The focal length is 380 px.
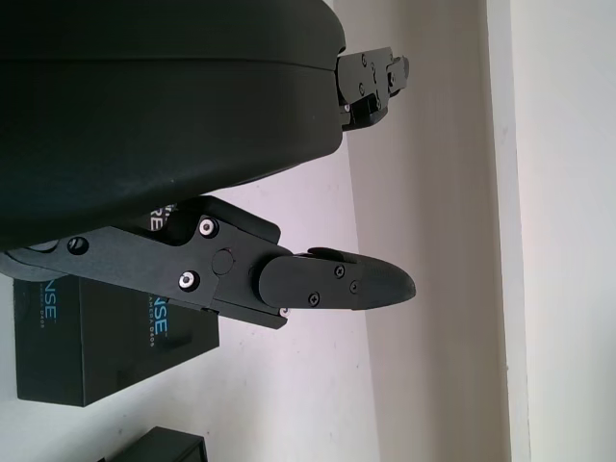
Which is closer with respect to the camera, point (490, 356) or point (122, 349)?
point (122, 349)

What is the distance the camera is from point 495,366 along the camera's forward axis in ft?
1.497

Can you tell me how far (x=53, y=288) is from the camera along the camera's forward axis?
0.445 ft

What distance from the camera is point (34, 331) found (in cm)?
13.7

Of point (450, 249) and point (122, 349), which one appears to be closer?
point (122, 349)

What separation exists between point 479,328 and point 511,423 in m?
0.116

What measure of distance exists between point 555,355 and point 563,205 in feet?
0.573

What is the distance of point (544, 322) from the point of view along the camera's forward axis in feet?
1.407

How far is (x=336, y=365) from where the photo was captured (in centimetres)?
40.0

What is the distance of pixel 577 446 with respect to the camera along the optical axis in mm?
442

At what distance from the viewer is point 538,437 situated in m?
0.456

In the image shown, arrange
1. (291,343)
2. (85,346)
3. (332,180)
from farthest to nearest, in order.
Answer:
1. (332,180)
2. (291,343)
3. (85,346)

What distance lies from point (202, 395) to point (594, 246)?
0.414 metres

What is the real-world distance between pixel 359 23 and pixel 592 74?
0.249m

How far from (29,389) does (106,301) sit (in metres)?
0.041

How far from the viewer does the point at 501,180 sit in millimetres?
395

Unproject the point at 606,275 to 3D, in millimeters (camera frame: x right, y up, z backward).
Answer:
(319, -51, -397)

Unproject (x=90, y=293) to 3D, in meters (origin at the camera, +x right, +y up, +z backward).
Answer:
(-0.078, -0.024, -0.136)

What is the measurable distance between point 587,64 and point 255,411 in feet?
1.451

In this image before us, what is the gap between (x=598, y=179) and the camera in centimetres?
38.5

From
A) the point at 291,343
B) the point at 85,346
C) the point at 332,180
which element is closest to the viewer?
the point at 85,346

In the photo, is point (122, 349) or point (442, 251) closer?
point (122, 349)

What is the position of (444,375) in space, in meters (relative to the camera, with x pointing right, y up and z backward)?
(0.177, -0.191, -0.482)
